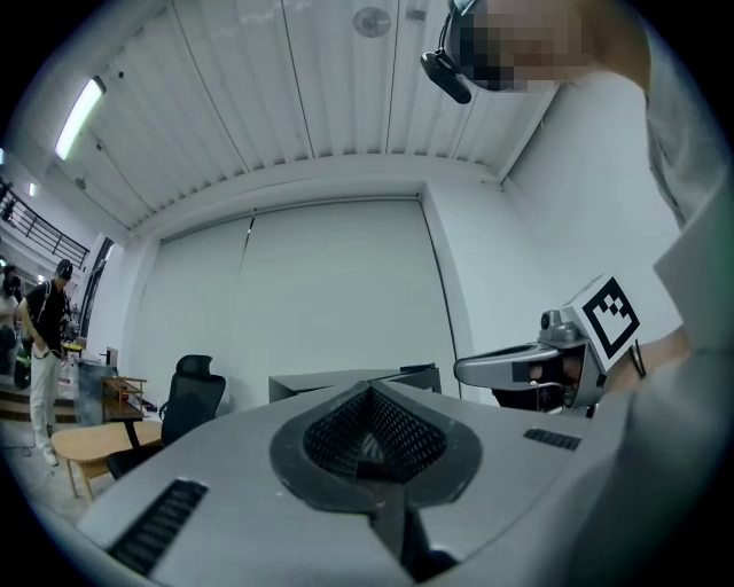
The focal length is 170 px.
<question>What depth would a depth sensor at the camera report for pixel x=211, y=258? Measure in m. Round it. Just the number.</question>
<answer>1.4</answer>
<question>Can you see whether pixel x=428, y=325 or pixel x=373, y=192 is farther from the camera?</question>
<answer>pixel x=373, y=192</answer>
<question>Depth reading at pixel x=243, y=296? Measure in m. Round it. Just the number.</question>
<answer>1.3</answer>
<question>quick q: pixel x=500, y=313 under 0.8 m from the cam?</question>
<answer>No</answer>
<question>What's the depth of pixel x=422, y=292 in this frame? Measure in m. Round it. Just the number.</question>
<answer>1.3</answer>
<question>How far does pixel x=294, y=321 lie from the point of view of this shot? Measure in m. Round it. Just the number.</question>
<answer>1.2</answer>
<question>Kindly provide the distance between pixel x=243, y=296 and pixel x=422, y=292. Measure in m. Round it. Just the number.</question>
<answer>1.5</answer>
